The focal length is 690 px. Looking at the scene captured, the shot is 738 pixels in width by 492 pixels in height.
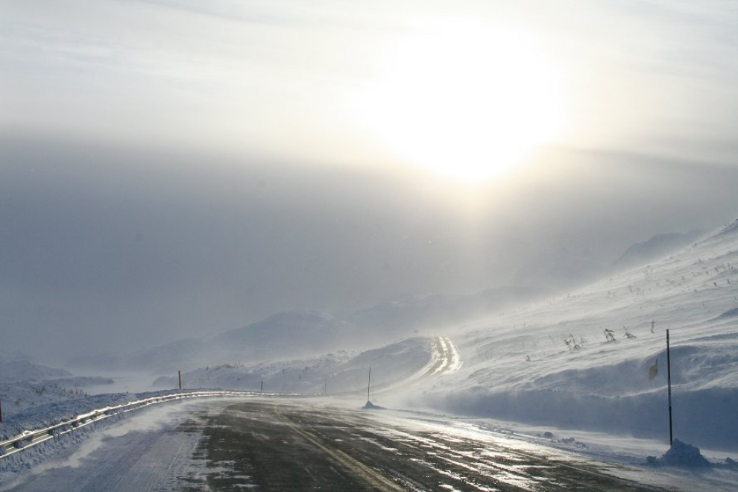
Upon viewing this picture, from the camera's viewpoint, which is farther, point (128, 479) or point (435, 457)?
point (435, 457)

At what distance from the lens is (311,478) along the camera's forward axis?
12797 millimetres

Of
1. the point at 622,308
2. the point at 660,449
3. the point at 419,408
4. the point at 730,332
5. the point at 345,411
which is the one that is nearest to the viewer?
the point at 660,449

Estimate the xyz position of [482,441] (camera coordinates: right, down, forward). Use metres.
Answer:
(3.44, 5.93, 20.86)

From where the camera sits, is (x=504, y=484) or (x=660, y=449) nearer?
(x=504, y=484)

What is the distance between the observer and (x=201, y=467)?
45.0 ft

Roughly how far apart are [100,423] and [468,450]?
11537 millimetres

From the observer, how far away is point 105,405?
971 inches

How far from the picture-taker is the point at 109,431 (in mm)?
20359

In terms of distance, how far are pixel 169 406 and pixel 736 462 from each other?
81.2 ft

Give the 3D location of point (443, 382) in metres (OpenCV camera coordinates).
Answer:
(5.40, 9.86, 49.62)

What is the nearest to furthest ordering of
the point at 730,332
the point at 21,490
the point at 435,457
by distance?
the point at 21,490 → the point at 435,457 → the point at 730,332

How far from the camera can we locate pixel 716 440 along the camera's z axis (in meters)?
20.7

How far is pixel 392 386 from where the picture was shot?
64562mm

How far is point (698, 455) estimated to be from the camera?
1625 cm

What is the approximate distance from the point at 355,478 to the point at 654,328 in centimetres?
3412

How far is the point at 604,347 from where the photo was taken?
3756cm

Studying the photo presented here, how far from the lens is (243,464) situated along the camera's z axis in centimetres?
1420

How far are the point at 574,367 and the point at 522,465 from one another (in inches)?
749

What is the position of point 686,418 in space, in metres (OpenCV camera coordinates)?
(10.46, 5.68, 22.66)

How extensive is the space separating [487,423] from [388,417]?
5081mm

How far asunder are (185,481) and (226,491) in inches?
47.3
